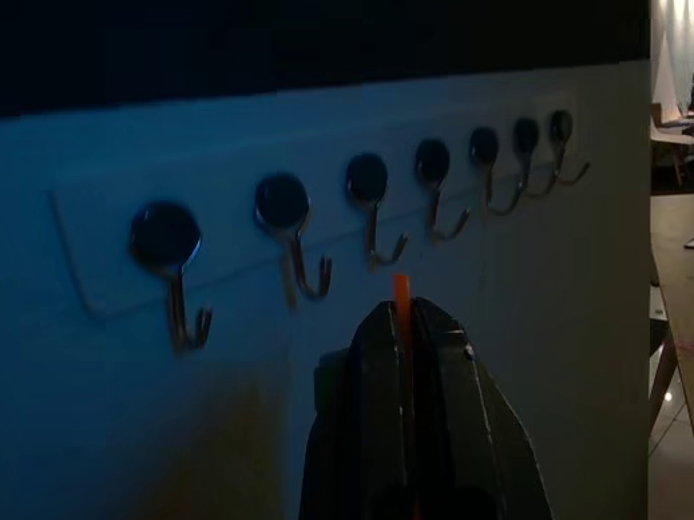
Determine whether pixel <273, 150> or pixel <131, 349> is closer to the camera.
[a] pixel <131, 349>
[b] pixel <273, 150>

a

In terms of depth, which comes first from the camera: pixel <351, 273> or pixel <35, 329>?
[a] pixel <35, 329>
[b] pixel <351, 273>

a

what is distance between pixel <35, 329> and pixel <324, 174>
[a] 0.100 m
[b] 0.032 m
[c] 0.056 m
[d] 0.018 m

a

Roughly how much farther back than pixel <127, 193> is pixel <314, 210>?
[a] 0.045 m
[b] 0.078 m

a

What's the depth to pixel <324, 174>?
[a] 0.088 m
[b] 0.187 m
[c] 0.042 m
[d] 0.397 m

b

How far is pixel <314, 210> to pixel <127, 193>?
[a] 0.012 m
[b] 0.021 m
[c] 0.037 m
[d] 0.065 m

d

